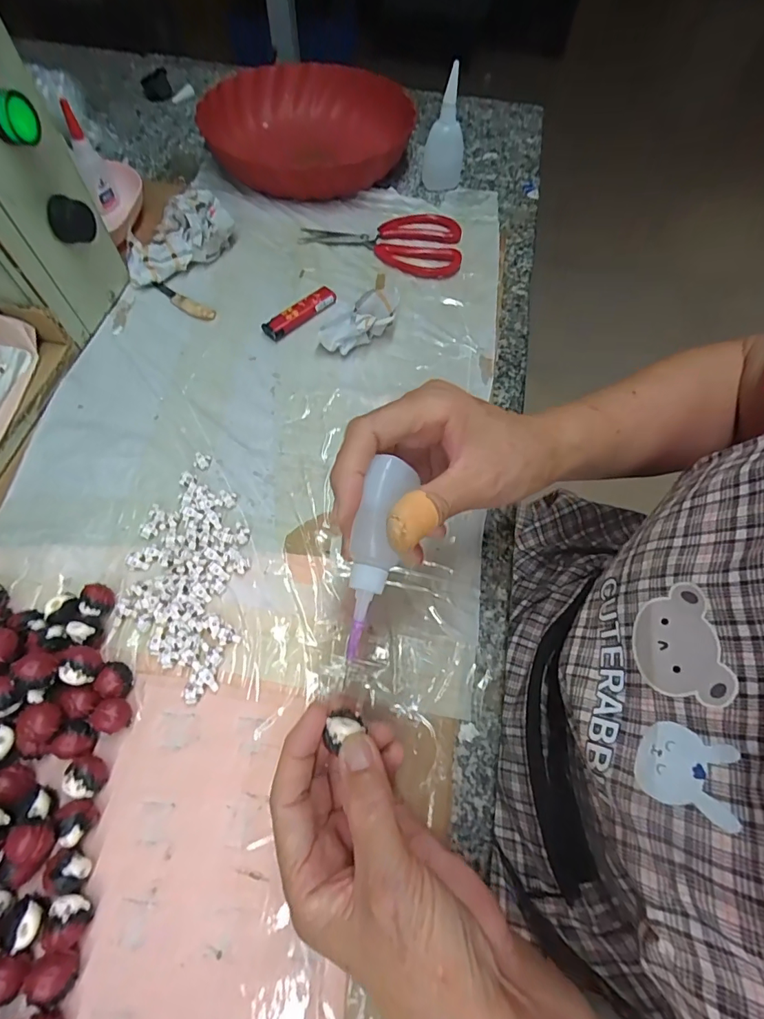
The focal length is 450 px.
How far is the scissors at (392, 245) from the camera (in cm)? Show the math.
Edge pixels: (303, 240), (461, 240)
Real size across the line of sight ≈ 16.5 cm
Apparent size = 461 − 303 = 158 px
Distance from the camera = focal length × real size ÷ apparent size = 450 × 16.5 ÷ 158 = 47.0 cm
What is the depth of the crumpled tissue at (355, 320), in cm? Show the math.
Edge pixels: (325, 350), (398, 293)
Real size across the line of sight ≈ 8.0 cm
Apparent size = √((398 − 325)² + (350 − 293)²) = 93 px
Distance from the camera = focal length × real size ÷ apparent size = 450 × 8.0 ÷ 93 = 38.7 cm
